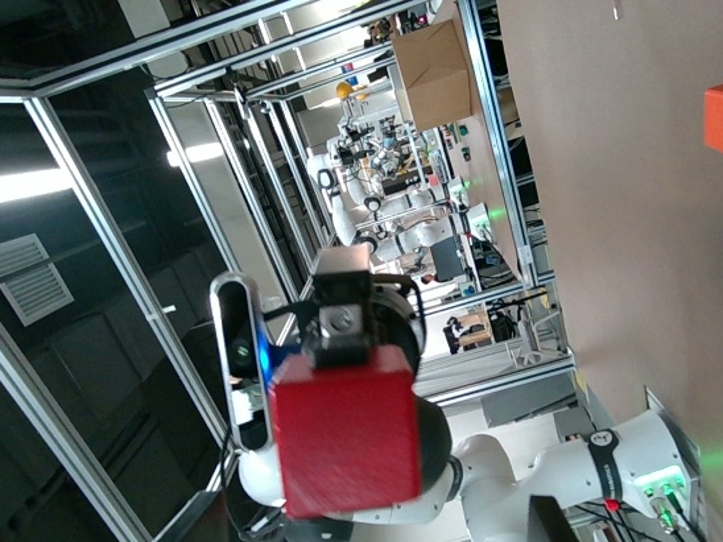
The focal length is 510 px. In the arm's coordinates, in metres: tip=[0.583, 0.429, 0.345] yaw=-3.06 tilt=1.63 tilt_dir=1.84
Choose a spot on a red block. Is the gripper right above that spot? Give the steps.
Red block: at (346, 421)
Going straight down, the gripper lands: right of the image
Error right in the image: about 0.003 m
Error up in the image: about -0.071 m
Image right, in the arm's axes = (cos(yaw), sin(yaw)) = (cos(-3.06), sin(-3.06)) = (-0.997, -0.082)
Image up, in the arm's axes = (-sin(yaw), cos(yaw)) = (0.082, -0.997)
Move = error right * image right + error up * image up = 0.003 * (-0.997, -0.082) + (-0.071) * (0.082, -0.997) = (-0.009, 0.071) m
New position = tip + move = (0.583, 0.429) + (-0.009, 0.071) = (0.574, 0.500) m
Distance to move = sqrt((-0.009)^2 + 0.071^2) = 0.072 m
Lined up (within 0.02 m)? 0.072 >= 0.02, so no
